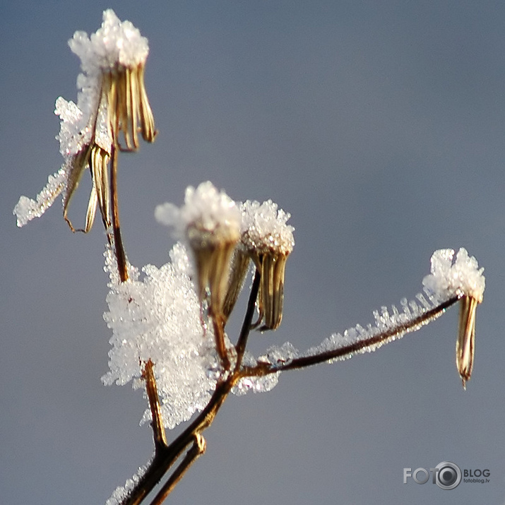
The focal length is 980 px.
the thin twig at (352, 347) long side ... 2.0 centimeters
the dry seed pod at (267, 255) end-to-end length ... 1.1 centimeters
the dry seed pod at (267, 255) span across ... 0.4 centimeters
